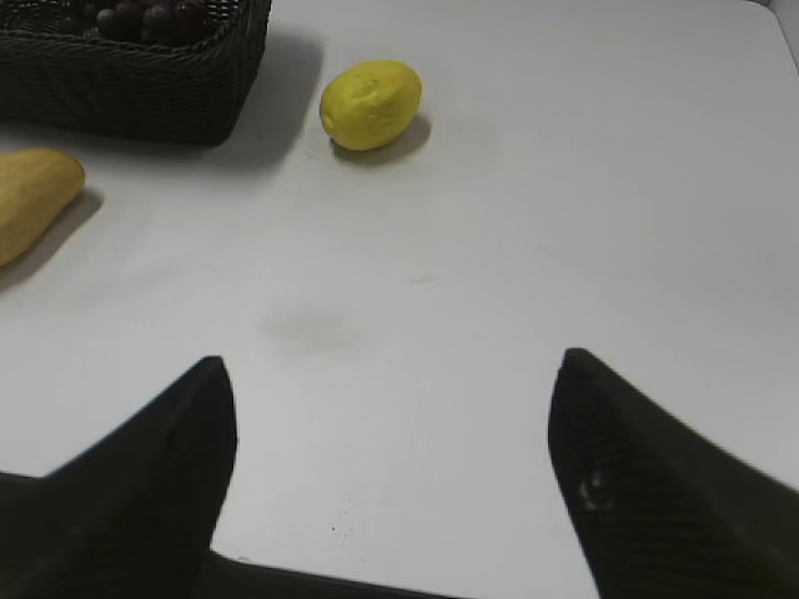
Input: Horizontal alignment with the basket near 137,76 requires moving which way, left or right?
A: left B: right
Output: A: left
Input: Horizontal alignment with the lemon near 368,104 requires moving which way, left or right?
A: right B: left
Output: B: left
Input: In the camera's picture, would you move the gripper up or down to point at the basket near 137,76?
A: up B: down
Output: A: up
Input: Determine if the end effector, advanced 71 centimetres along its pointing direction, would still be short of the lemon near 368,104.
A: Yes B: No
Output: B: No
